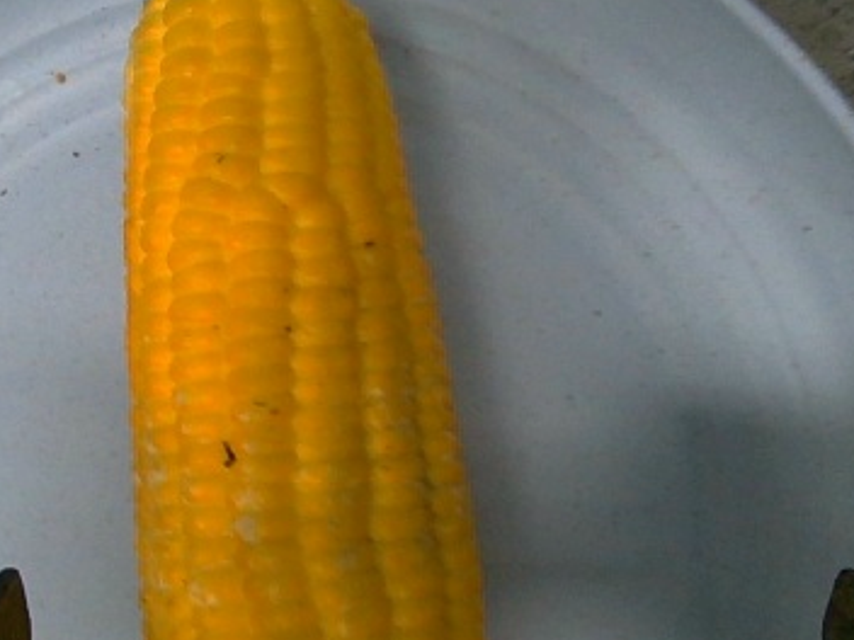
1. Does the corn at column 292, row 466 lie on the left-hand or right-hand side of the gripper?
Left
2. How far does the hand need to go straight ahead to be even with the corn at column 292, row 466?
0.9 in
